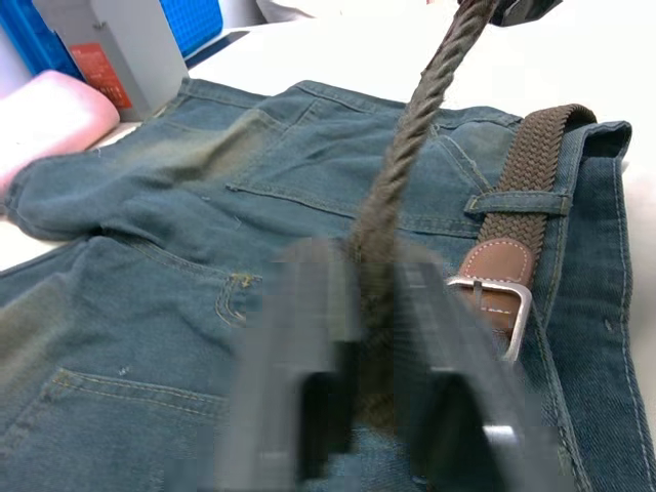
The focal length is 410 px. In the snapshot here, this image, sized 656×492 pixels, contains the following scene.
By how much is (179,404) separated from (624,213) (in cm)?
23.3

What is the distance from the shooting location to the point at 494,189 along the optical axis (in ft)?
0.788

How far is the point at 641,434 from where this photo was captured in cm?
13.5

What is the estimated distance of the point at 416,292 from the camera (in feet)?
0.223

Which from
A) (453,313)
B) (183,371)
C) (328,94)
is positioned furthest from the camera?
(328,94)

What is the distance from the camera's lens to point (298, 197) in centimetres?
28.4

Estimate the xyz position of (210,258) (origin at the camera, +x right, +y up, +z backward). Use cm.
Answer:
(-6.9, -0.9, -24.4)

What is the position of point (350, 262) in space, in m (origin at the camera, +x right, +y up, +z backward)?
(0.004, -0.004, -0.076)

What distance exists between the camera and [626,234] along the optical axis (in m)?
0.193

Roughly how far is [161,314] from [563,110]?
0.874 ft

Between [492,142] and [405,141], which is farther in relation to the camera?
[492,142]

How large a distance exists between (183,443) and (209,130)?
32.2 centimetres

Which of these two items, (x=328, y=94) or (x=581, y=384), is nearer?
(x=581, y=384)

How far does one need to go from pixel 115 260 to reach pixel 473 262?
0.706ft

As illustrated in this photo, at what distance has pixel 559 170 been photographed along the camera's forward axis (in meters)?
0.223

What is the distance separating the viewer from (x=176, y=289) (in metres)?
0.229

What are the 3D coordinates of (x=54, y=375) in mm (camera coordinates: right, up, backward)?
(-138, -67, -204)

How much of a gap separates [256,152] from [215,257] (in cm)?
12.5

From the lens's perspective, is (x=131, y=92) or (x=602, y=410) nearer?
(x=602, y=410)

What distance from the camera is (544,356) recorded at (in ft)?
0.514

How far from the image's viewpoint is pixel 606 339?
16.2 cm

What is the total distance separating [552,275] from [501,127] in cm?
14.7

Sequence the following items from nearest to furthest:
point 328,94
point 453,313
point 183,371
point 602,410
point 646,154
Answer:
point 453,313, point 602,410, point 183,371, point 646,154, point 328,94
